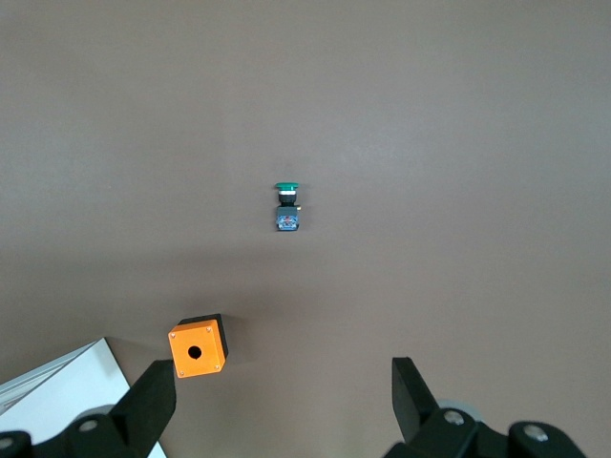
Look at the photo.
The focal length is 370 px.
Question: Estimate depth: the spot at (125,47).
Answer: Approximately 59.5 cm.

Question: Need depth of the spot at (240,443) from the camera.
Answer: Depth: 68.0 cm.

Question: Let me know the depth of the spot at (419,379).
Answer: Maybe 12.9 cm.

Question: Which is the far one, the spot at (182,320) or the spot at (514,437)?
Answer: The spot at (182,320) sits farther back.

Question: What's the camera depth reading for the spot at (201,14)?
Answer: The spot at (201,14) sits about 58.8 cm away.

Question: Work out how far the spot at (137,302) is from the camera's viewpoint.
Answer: Roughly 64.7 cm.

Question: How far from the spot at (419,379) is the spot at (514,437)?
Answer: That's roughly 3.7 cm.

